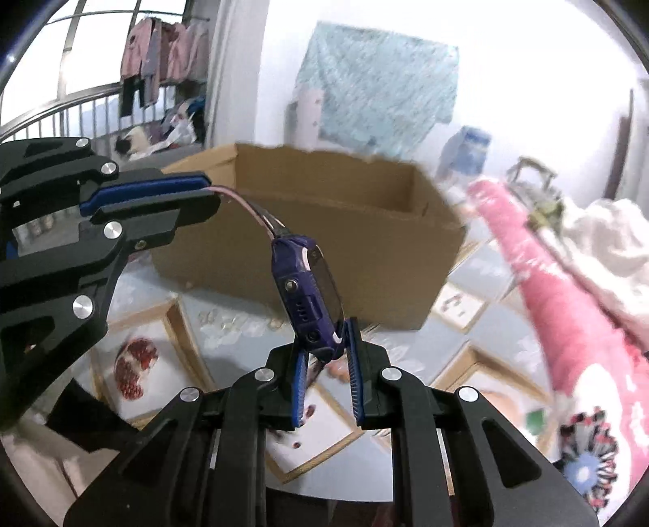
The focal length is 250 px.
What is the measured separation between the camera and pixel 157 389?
0.449 ft

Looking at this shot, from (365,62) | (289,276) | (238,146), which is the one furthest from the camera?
(365,62)

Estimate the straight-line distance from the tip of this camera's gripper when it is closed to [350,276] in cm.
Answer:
7.2

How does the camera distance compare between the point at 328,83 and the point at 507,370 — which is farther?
the point at 328,83

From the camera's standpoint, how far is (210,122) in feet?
5.221

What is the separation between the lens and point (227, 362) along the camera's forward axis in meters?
0.171

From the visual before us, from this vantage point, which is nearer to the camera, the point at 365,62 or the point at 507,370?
the point at 507,370

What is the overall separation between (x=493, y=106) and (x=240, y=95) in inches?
76.17

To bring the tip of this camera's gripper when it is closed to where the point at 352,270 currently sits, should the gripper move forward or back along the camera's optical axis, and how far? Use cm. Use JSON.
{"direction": "forward", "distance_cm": 6.0}

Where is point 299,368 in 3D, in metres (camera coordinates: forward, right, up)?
(0.085, -0.012, -0.037)

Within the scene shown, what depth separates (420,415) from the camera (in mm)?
59

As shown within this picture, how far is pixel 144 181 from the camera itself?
3.83 inches

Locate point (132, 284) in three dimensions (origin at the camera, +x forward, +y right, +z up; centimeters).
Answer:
(21.1, -21.9, -1.9)

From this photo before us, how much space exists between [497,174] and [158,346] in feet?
7.381

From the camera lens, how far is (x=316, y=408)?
0.508ft

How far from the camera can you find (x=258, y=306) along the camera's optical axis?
224 mm

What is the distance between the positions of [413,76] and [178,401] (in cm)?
211.2

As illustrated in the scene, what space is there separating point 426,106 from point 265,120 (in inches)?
50.04

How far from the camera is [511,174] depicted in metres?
1.565

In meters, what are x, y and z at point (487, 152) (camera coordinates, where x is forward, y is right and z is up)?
(1.554, 1.244, 0.917)

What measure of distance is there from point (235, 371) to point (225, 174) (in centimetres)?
32.0

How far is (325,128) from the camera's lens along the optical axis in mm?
1820

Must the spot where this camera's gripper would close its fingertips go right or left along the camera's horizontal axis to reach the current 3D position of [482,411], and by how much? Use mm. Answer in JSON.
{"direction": "right", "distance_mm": 45}

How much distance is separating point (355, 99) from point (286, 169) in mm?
1726

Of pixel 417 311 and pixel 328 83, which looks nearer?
pixel 417 311

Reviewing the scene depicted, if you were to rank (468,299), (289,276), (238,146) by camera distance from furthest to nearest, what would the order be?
(238,146) → (468,299) → (289,276)

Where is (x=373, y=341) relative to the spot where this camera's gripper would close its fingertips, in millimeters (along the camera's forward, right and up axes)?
(76, 35, -27)
